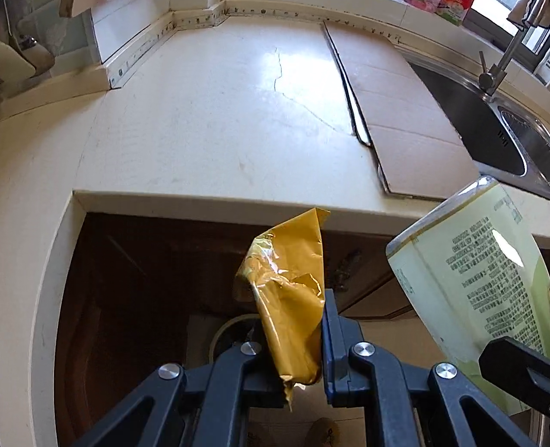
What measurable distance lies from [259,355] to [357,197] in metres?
0.19

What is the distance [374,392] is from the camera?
5.6 cm

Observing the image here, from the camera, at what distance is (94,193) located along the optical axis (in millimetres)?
220

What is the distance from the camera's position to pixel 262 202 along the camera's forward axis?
0.746 ft

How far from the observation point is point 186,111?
28.1 cm

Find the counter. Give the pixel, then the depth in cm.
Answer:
[199,124], 27.0 cm

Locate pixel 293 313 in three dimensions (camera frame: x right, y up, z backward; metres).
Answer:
(0.006, -0.031, -0.088)

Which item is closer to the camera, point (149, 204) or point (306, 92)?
point (149, 204)

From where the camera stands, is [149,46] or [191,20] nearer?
[149,46]

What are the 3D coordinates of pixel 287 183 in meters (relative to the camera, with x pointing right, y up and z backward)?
(0.011, 0.036, -0.238)

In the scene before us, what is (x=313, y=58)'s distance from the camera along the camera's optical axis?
378 millimetres

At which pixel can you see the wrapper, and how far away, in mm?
(290, 305), 89 mm

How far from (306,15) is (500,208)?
65.4cm

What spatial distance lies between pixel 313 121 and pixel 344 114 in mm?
47

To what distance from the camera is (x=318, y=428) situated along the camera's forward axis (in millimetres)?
690

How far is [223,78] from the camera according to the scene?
1.061ft

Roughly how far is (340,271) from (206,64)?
0.36 meters

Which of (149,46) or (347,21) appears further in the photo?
(347,21)

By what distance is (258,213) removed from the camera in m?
0.24

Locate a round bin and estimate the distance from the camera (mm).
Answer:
[227, 333], 692 mm
